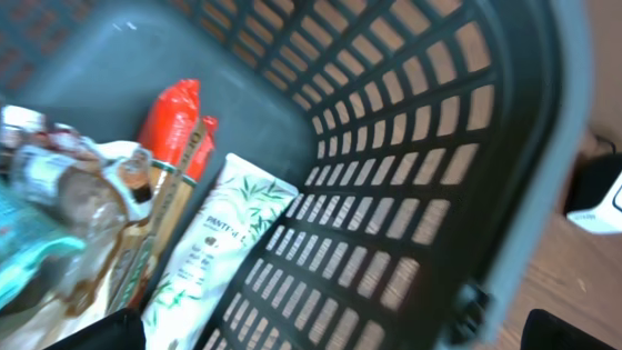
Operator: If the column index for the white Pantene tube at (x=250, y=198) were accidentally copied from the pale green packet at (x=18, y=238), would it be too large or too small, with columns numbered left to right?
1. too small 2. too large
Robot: 1
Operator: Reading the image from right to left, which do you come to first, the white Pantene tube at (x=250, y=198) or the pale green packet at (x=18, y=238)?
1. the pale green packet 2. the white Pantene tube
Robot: 2
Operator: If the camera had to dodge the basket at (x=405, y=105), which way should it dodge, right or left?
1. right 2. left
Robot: 2
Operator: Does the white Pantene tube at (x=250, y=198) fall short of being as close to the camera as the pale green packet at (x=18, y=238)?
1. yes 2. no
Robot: 1
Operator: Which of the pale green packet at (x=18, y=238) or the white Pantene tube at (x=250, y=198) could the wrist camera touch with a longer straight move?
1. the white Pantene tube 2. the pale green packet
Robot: 1
